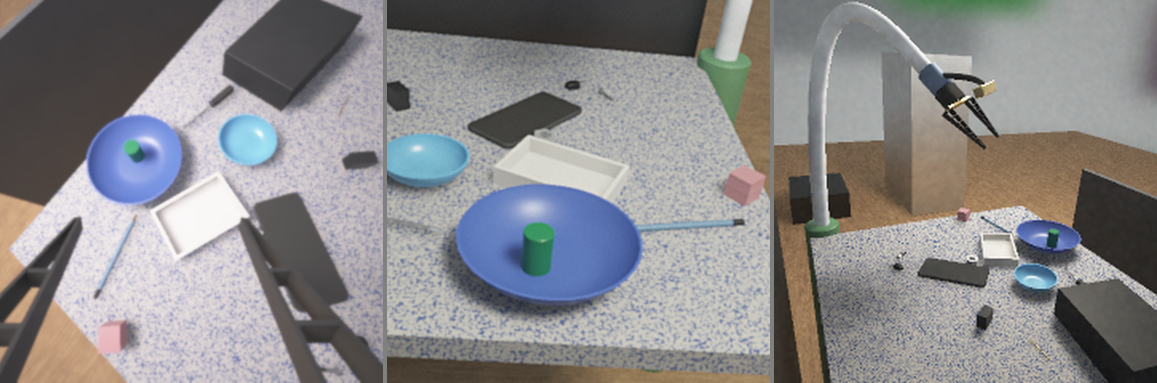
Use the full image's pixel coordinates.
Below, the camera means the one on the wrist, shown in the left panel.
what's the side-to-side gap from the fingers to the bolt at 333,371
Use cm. right: 21.1 cm
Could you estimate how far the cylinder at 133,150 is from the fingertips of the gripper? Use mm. ~296 mm
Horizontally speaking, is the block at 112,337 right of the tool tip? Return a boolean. false
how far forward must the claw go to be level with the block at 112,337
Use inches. ~3.6 in
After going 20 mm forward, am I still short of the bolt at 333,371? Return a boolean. true
